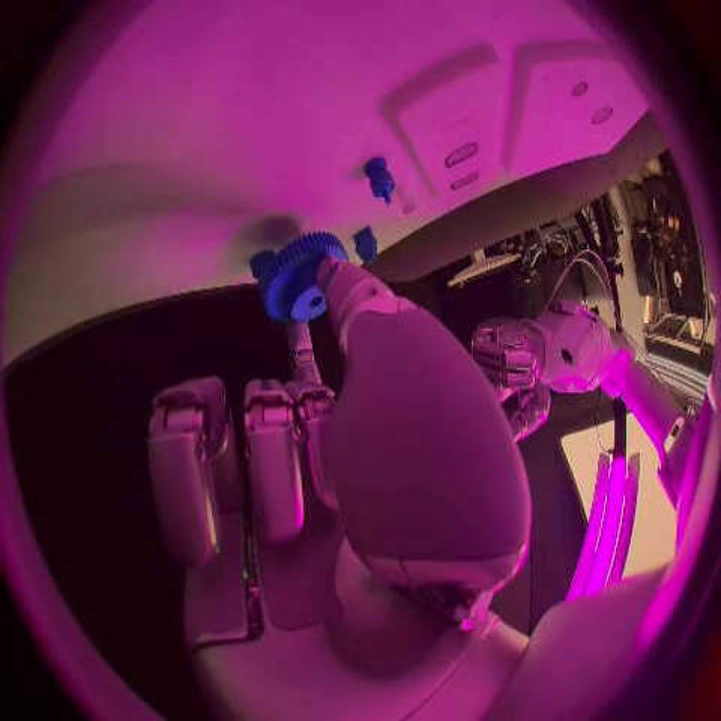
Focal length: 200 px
small blue peg pixel:
365,245
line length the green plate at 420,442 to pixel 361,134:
Not in this picture
